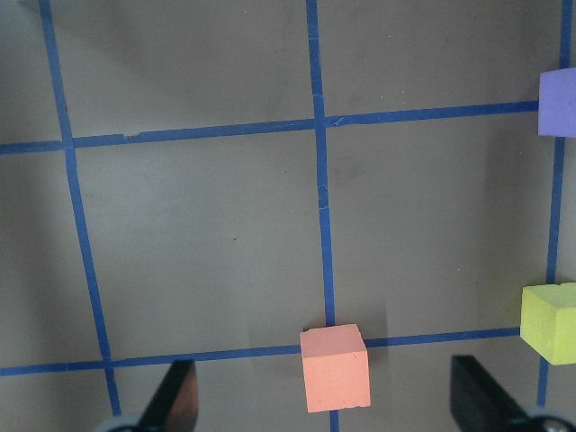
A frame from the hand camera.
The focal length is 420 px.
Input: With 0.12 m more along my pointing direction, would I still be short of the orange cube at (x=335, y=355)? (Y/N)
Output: Y
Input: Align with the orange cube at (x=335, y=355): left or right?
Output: right
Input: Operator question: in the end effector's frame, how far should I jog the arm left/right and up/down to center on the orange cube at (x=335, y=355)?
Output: right: 0.030 m, down: 0.098 m
